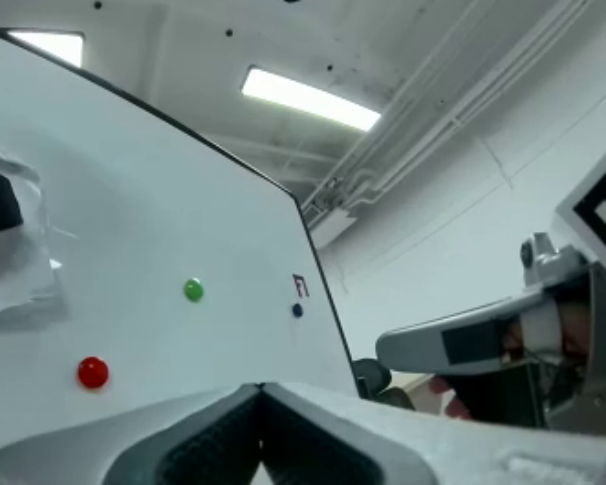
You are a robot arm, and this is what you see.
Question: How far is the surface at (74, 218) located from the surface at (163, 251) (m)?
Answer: 0.125 m

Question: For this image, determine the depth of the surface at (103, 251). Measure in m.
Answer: 0.261 m

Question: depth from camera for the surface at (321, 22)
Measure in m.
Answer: 2.117 m

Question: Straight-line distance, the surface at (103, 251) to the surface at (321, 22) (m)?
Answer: 2.747 m

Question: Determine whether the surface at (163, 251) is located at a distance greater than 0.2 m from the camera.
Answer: yes

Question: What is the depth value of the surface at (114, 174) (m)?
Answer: 0.317 m

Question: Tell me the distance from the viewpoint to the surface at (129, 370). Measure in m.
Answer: 0.229 m

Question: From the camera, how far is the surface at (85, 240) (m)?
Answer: 0.245 m

